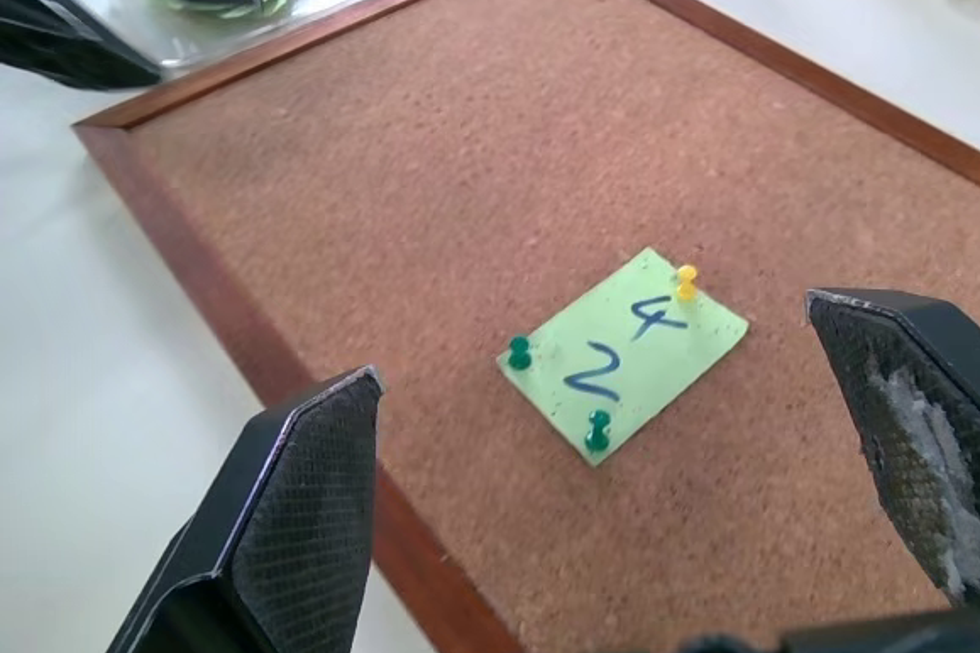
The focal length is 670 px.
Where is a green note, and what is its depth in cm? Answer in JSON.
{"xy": [627, 349], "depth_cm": 24.2}
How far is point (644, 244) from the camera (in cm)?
27.3
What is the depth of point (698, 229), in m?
0.280
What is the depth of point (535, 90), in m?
0.326
